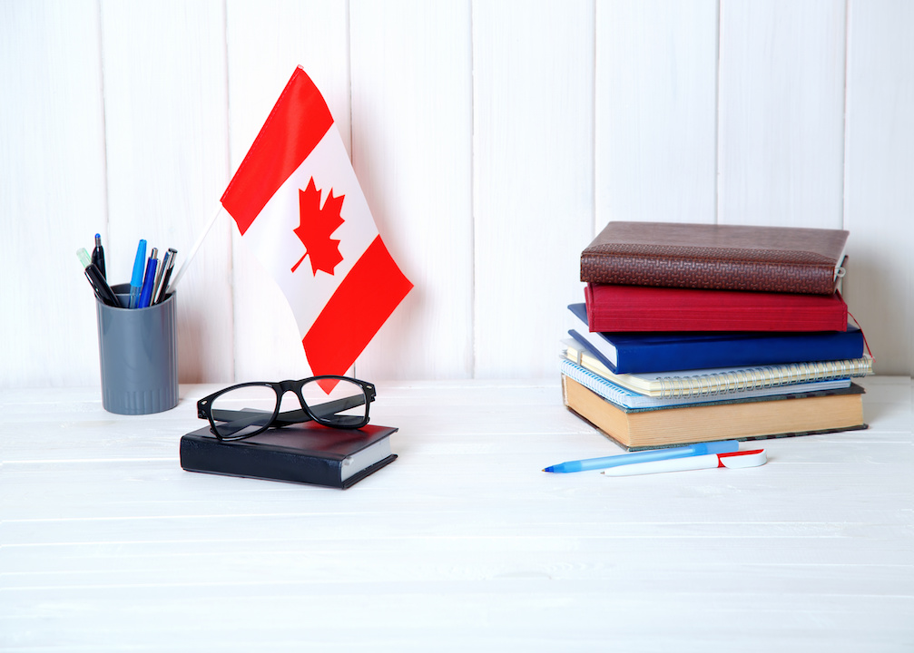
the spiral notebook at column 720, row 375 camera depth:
872 mm.
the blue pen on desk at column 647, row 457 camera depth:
833 mm.
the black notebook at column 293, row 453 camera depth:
803 mm.
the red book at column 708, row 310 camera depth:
872 mm.
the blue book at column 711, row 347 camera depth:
870 mm.
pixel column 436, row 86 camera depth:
1058 mm.
